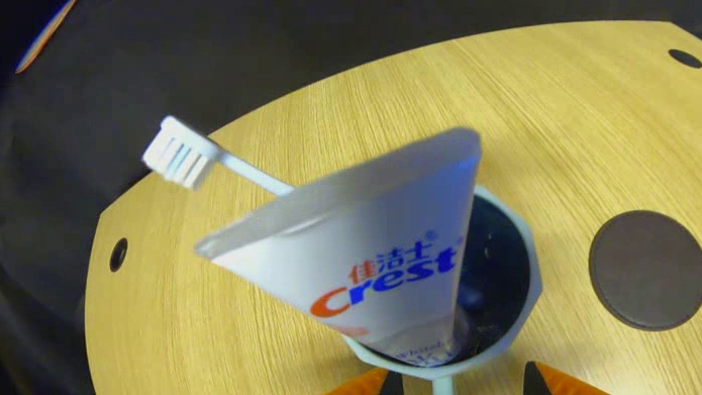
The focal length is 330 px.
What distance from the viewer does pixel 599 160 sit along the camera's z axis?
21.6 cm

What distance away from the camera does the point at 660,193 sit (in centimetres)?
18.0

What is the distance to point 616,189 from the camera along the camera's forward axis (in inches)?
7.79

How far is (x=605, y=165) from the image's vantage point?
212 millimetres
